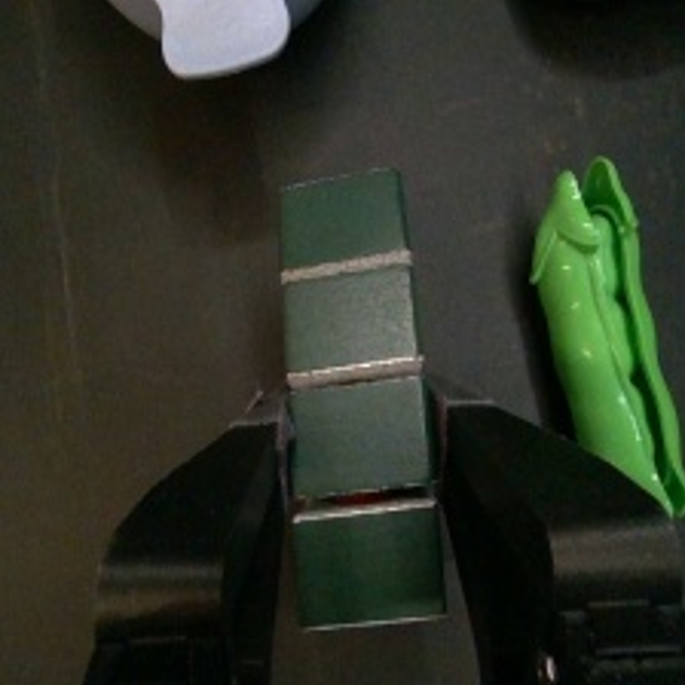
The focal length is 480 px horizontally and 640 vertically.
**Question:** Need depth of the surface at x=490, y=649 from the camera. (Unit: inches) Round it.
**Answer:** 4 inches

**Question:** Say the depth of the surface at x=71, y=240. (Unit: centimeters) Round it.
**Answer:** 17 centimeters

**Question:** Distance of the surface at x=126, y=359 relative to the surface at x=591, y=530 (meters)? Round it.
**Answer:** 0.14 meters

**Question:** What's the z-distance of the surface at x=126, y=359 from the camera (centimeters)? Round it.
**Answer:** 16 centimeters

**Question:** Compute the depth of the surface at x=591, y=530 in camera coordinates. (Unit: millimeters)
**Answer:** 73 millimeters

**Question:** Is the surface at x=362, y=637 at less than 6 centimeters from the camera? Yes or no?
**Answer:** no

